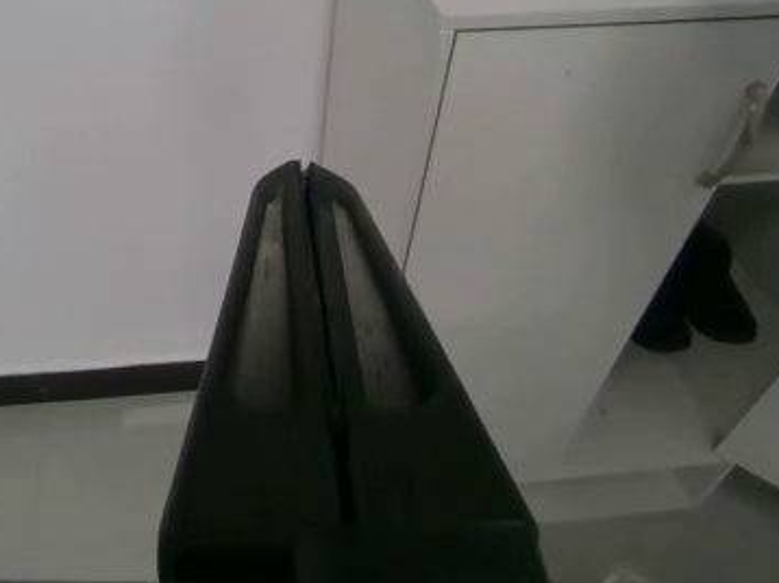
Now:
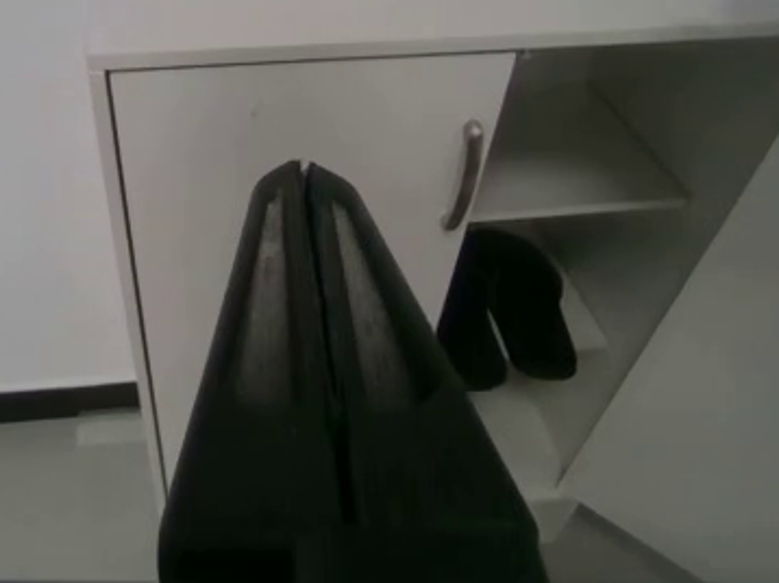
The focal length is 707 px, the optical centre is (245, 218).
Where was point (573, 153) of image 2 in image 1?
[773, 122]
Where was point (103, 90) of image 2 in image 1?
[446, 49]
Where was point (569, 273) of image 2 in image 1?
[741, 241]
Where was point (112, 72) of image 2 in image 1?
[459, 32]
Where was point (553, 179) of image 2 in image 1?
[762, 147]
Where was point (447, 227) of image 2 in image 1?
[706, 185]
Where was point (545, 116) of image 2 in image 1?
hidden
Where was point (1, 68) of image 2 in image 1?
[220, 40]
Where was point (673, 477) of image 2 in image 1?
out of view
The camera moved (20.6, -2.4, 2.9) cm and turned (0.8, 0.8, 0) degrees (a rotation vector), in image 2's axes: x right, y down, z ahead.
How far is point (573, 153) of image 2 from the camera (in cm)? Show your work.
Same point in image 1: (773, 122)
Lens distortion: too large to triangulate
Estimated depth ≈ 69.3 cm
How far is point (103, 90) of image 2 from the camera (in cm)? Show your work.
Same point in image 1: (446, 49)
Lens distortion: small
Corrected for the turn = (446, 49) rotated by (-0.8, -0.8, 0) degrees = (435, 60)
Disparity in x = 435 - 103 = 332 px
Pixels from centre = 435 - 245 = 190 px
Depth = (focal length × move right - pixels from centre × move ahead) / disparity = (707 × 20.6 - 190 × 2.9) / 332 = (14564.2 - 551) / 332 = 14013.2 / 332 = 42.2 cm
